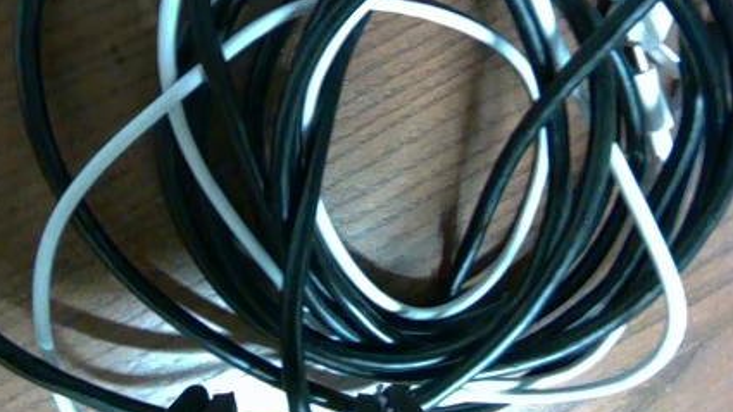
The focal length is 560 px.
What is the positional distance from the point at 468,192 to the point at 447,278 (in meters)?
0.022

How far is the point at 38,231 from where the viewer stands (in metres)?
0.111

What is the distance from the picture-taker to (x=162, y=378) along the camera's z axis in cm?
12.6

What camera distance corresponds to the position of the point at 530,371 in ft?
0.474

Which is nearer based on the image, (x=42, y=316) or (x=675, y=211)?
(x=42, y=316)

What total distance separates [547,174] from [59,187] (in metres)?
0.110

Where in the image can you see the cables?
(261,316)

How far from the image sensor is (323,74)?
113mm

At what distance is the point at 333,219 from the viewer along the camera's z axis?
0.437 ft

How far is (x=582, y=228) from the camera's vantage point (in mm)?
131

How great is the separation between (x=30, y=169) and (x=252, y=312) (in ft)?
0.182

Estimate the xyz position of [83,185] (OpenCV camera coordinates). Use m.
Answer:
(-0.055, -0.004, 0.103)

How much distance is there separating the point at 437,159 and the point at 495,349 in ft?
0.151

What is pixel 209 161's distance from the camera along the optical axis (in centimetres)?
11.9

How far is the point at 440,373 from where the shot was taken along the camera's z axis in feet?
0.423

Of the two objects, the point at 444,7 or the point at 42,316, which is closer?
the point at 42,316

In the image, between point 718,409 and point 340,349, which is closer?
point 340,349

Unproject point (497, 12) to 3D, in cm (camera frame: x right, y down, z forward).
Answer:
(3.0, -4.6, 13.8)
